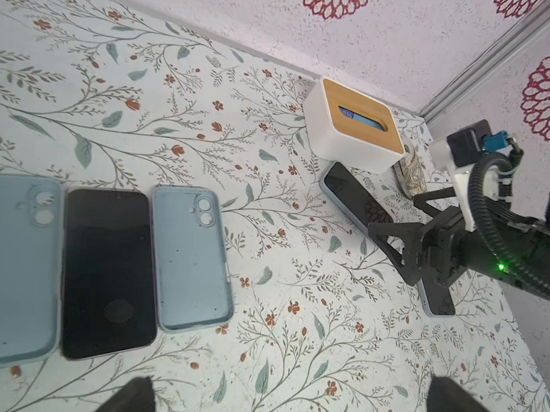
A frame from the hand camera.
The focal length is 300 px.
the pale blue-grey phone case at (191, 270) left/right of gripper:
left
the pale blue-grey phone case at (191, 270) forward distance from tips along the gripper's pointing direction (millimetres):
198
